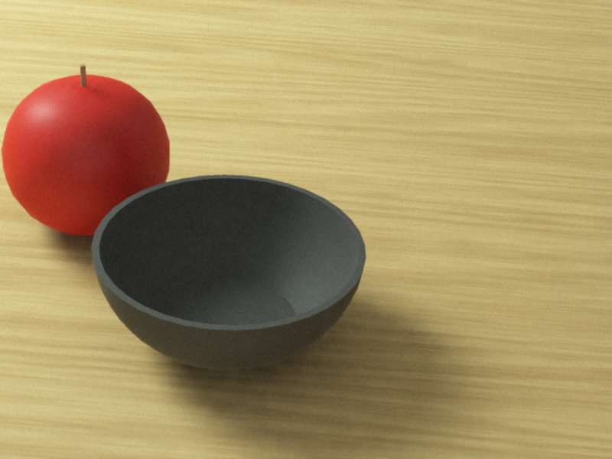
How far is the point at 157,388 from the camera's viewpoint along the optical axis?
0.47 metres

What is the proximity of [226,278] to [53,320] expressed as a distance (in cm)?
7.6

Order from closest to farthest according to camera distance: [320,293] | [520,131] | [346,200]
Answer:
1. [320,293]
2. [346,200]
3. [520,131]

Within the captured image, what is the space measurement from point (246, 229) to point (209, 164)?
3.71 inches

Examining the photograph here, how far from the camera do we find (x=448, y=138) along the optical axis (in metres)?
0.65

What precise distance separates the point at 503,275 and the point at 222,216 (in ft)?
0.43

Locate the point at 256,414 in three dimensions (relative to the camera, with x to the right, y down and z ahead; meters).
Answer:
(-0.019, 0.071, 0.457)

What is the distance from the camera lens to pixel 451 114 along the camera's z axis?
2.205 feet

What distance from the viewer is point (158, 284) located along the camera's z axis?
0.51m

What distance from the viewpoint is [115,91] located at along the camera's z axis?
0.53 m

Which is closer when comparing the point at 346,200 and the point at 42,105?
the point at 42,105

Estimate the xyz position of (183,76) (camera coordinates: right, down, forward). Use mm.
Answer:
(-71, -88, 692)

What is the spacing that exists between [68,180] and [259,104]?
184 millimetres

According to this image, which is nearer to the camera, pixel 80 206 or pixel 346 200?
pixel 80 206

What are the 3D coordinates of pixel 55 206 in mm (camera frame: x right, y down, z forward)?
(-108, -10, 516)

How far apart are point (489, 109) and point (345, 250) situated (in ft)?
0.71

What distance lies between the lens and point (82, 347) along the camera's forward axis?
0.48m

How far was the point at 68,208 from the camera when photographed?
0.52 m

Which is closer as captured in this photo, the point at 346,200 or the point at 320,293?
the point at 320,293

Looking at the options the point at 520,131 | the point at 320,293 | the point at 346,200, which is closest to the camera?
the point at 320,293

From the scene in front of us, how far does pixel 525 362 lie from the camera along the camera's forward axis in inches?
19.39

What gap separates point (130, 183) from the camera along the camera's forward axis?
518mm

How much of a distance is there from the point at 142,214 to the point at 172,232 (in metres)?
0.02
